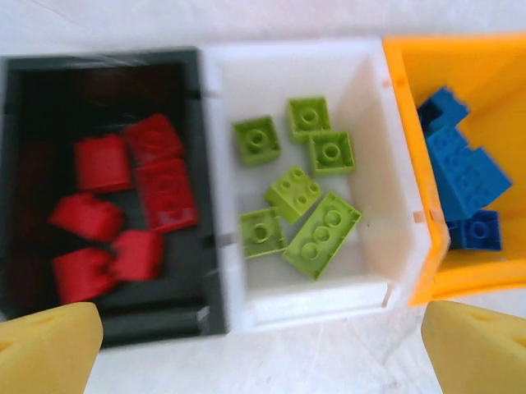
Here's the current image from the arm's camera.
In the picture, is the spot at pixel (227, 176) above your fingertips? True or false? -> True
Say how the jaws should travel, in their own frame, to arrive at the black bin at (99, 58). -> Left 9.8 cm, up 6.3 cm, forward 14.6 cm
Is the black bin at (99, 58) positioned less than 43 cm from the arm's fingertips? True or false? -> True
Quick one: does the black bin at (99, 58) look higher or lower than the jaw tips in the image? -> Higher
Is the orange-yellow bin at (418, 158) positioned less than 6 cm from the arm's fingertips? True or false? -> False
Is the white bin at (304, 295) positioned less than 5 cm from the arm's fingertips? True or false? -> False
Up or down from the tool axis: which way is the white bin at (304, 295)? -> Down
